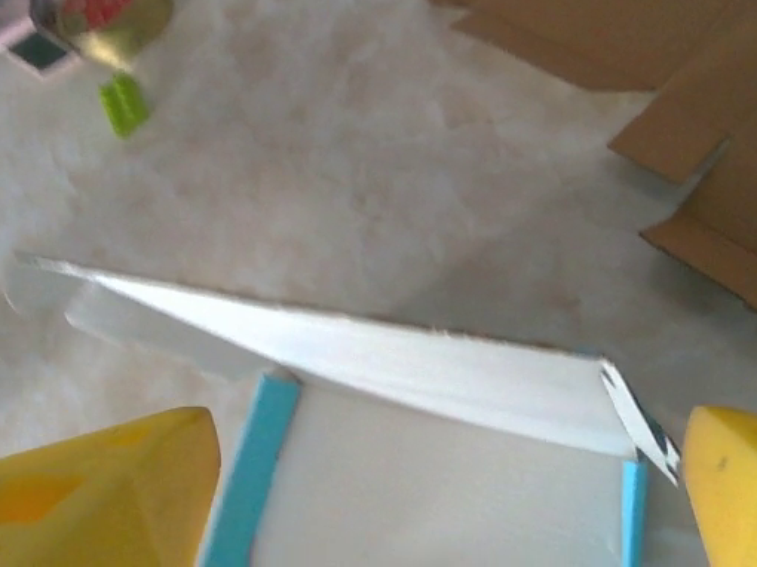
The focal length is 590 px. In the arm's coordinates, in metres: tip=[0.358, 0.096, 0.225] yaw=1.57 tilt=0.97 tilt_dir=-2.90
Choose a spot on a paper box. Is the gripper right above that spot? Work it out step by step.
Paper box: at (437, 447)
Spot straight below the gripper: (603, 489)
Offset right in the picture: about -0.083 m
Offset up in the picture: about 0.022 m
Picture right, in the arm's axes = (cos(yaw), sin(yaw)) = (cos(1.57), sin(1.57)) = (0.001, 1.000)
Picture up, in the arm's axes = (-sin(yaw), cos(yaw)) = (-1.000, 0.001)
Move = offset right * picture right + offset up * picture up = -0.083 * (0.001, 1.000) + 0.022 * (-1.000, 0.001) = (-0.022, -0.083) m
Target = tip + move = (0.358, 0.096) + (-0.022, -0.083) = (0.336, 0.013) m
Distance to move = sqrt((-0.022)^2 + (-0.083)^2) = 0.086 m
Lined up (within 0.02 m)? 0.086 >= 0.02, so no
